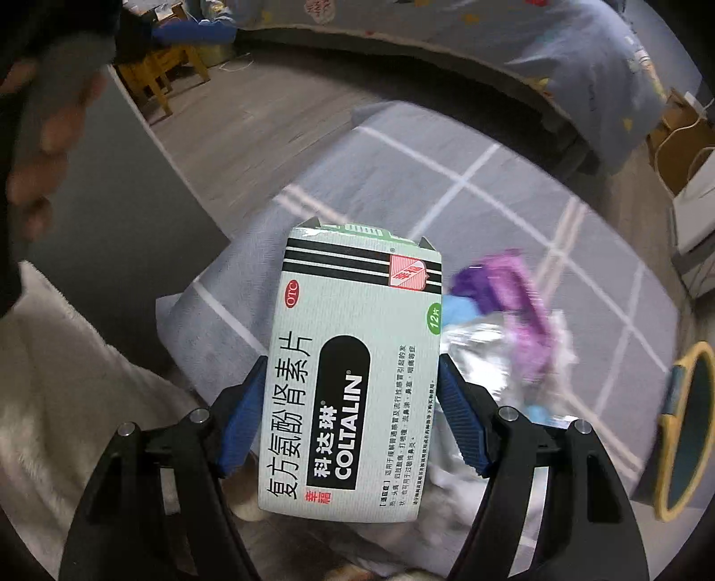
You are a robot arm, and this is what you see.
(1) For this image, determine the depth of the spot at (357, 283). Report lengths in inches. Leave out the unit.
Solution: 4.4
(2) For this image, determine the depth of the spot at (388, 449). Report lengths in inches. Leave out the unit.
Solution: 3.8
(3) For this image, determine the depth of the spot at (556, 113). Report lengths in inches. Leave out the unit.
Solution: 14.9
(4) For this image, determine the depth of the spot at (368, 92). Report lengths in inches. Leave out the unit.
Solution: 26.7
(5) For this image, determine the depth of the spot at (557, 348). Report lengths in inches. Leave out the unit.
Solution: 6.3
